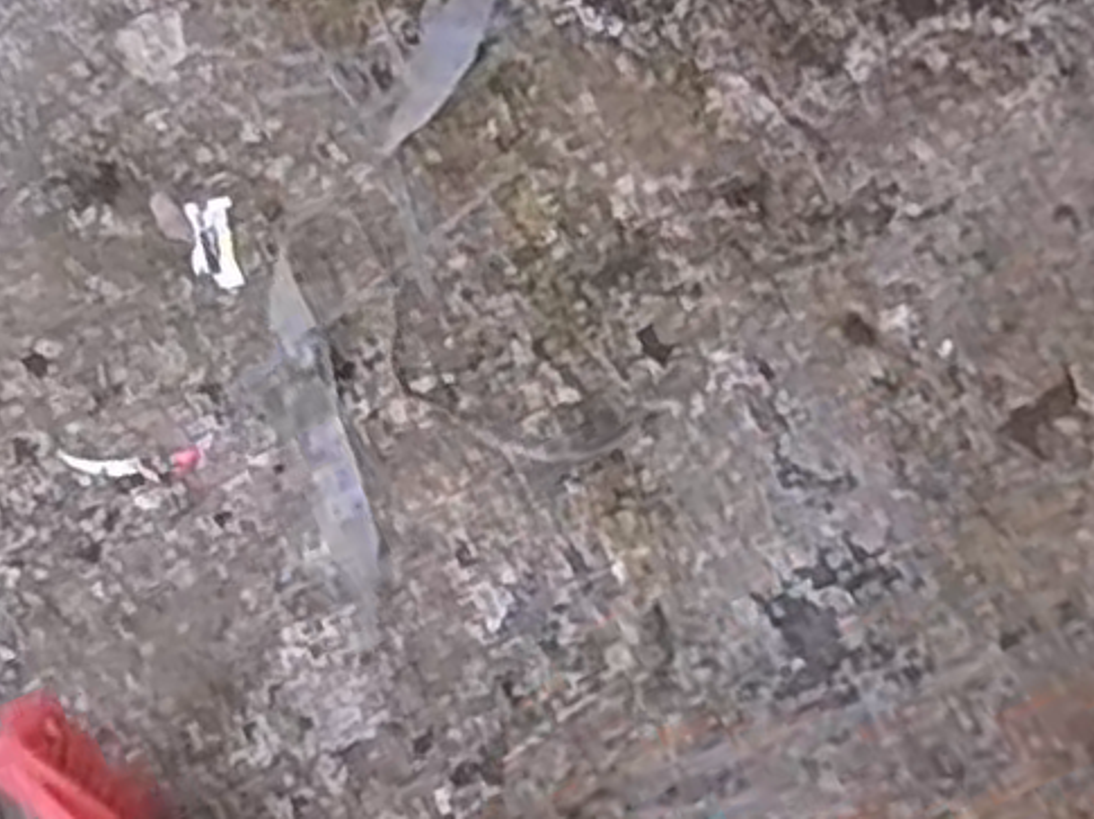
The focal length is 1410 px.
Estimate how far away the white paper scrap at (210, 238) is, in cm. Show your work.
Opposite edges: (213, 197), (229, 291)
Real span ≈ 9.4 cm
Span in pixels = √((229 − 213)² + (291 − 197)²) = 95 px
Distance = focal length × real span ÷ span in pixels = 1410 × 9.4 ÷ 95 = 139.5 cm
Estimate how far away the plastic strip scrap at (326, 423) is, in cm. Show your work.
Opposite edges: (273, 268), (374, 630)
Real span ≈ 35.3 cm
Span in pixels = √((374 − 273)² + (630 − 268)²) = 376 px
Distance = focal length × real span ÷ span in pixels = 1410 × 35.3 ÷ 376 = 132.4 cm
